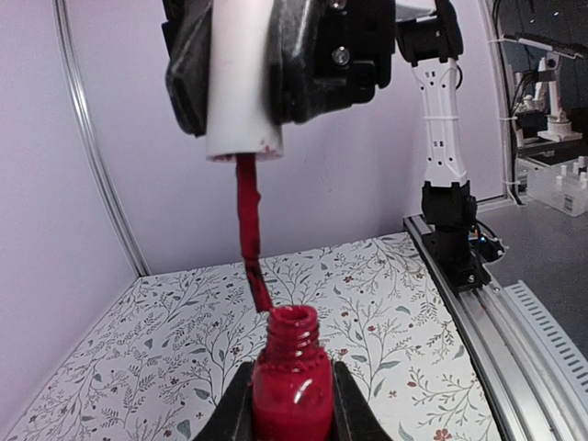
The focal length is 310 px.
Measured from the camera, the closer of pixel column 185, row 413 and the small red polish bottle seen at column 292, row 386 is the small red polish bottle seen at column 292, row 386.
Of pixel column 385, row 404 and pixel column 414, row 32, the more remote from the camera is pixel column 414, row 32.
In this image, the depth of pixel column 361, row 281 is roughly 54 centimetres.
